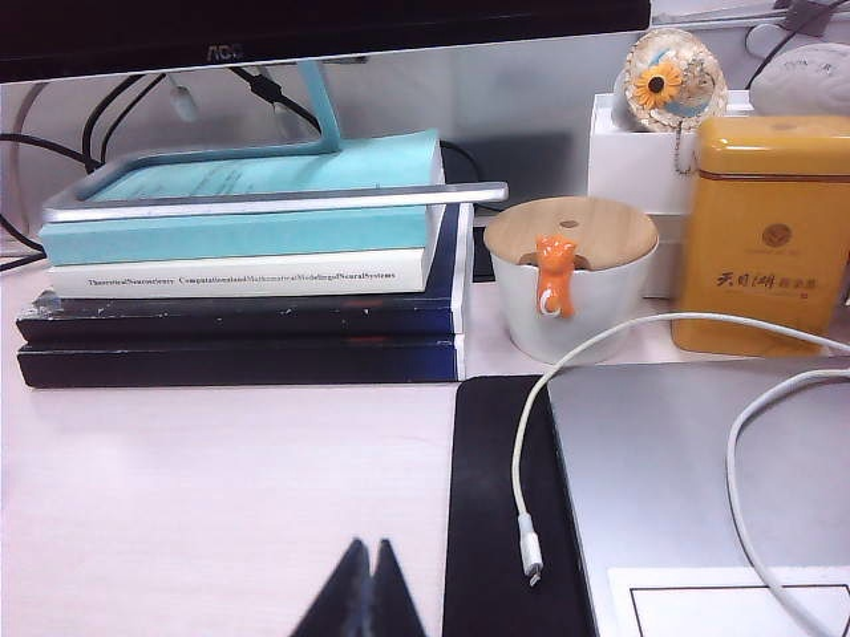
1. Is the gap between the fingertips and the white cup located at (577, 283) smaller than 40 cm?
Yes
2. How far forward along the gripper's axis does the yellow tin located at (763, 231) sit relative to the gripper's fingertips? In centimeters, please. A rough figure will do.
Approximately 25 cm
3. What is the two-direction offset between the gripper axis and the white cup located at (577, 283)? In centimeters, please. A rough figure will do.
Right by 8 cm; down by 8 cm
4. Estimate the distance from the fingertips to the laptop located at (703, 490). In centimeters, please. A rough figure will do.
Approximately 21 cm
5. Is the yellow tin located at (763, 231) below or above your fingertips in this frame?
Above
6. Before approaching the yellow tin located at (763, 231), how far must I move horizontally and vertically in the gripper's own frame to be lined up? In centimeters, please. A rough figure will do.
Right by 19 cm; down by 5 cm
